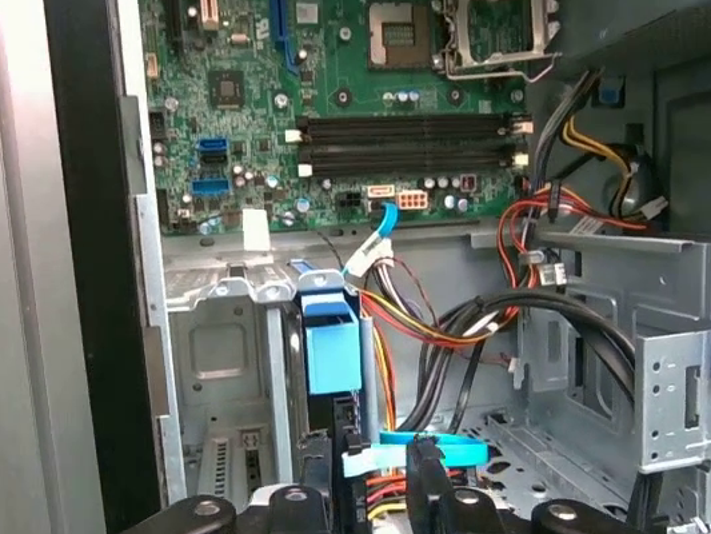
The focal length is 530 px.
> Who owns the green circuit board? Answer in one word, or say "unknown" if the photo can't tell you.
Unknown
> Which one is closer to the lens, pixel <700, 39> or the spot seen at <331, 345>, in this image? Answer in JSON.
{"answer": "spot seen at <331, 345>"}
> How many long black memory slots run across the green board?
Two long slots
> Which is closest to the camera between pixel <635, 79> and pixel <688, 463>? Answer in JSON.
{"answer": "pixel <688, 463>"}
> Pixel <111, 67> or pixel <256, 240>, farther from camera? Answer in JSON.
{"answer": "pixel <256, 240>"}
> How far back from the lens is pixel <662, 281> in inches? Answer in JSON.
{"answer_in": 10}
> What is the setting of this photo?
Inside an open computer case
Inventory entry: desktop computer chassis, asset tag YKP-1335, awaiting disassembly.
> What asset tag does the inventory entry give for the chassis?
YKP-1335
